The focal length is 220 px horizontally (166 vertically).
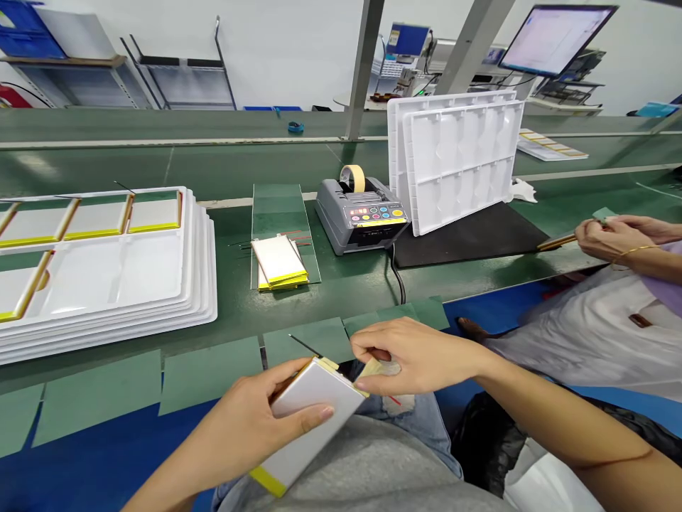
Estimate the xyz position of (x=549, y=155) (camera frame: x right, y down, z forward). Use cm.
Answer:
(92.6, -59.3, 101.9)

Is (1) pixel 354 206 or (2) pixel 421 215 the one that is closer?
(1) pixel 354 206

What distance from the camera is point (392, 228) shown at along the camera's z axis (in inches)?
15.11

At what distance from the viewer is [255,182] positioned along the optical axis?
24.12 inches

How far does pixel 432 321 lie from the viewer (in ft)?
1.324

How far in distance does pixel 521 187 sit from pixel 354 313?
80.5 cm

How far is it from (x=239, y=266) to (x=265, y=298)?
3.90 inches

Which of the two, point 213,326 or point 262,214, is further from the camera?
point 262,214

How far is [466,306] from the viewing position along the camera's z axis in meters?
1.287

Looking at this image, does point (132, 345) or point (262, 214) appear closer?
point (132, 345)

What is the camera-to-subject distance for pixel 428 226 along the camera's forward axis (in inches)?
19.67

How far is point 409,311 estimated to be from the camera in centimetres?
37.7

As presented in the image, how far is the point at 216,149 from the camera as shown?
0.712 m

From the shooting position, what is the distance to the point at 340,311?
374 millimetres

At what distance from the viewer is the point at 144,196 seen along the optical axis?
1.187 ft

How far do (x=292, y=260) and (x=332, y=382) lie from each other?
0.235m

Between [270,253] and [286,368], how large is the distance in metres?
0.231

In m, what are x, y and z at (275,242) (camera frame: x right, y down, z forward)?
(-0.119, -0.033, 0.396)

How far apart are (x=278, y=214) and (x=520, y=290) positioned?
1.624m

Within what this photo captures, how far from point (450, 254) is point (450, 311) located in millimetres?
933

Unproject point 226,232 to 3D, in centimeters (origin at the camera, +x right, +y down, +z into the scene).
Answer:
(-24.3, -6.5, 46.0)
